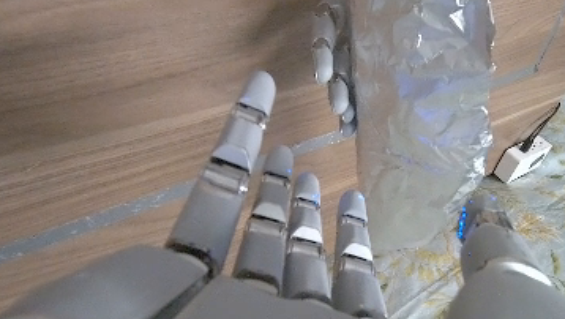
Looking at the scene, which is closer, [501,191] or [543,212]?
[543,212]

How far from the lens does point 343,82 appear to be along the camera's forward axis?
285 millimetres

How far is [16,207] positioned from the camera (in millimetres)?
342

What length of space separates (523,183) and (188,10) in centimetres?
83.5

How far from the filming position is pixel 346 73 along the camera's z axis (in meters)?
0.285

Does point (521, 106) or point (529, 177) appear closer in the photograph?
point (521, 106)

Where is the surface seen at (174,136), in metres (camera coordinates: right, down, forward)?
(-0.101, -0.017, 0.373)

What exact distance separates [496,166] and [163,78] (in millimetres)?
800

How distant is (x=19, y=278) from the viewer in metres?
0.381

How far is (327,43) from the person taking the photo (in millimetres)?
284

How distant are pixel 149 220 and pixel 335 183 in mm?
261

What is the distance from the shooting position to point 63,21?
289 mm

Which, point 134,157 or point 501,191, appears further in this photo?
point 501,191

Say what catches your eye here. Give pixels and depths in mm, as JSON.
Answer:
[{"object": "wooden table", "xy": [22, 98], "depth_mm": 303}]

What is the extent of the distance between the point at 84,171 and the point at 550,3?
682 millimetres

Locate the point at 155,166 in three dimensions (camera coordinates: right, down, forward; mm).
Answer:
(-123, 10, 381)

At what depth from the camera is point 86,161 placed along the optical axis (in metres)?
0.348

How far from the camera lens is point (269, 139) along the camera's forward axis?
43.1 cm
